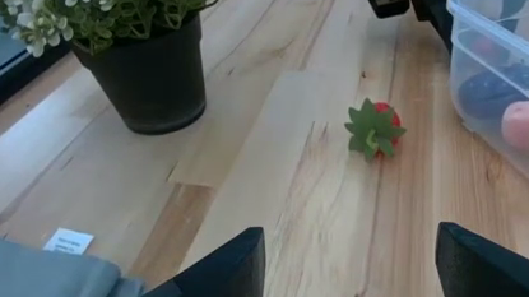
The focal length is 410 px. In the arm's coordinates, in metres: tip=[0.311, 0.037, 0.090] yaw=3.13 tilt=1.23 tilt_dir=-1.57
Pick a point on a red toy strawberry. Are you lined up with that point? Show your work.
Red toy strawberry: pixel (375, 126)
Where the gripper would land, going straight down: below the picture
Offset right in the picture ~ 0.029 m
Offset up in the picture ~ 0.148 m
Picture right, in the arm's axes = (cos(yaw), sin(yaw)) = (cos(3.13), sin(3.13)) = (-1.000, 0.012)
Picture up, in the arm's axes = (-sin(yaw), cos(yaw)) = (-0.012, -1.000)
Move = offset right * picture right + offset up * picture up = 0.029 * (-1.000, 0.012) + 0.148 * (-0.012, -1.000) = (-0.031, -0.148) m
Target = tip + move = (0.311, 0.037) + (-0.031, -0.148) = (0.280, -0.111) m
Length of the move = sqrt((-0.031)**2 + (-0.148)**2) = 0.151 m
Lined up (within 0.02 m)? 0.151 >= 0.02, so no
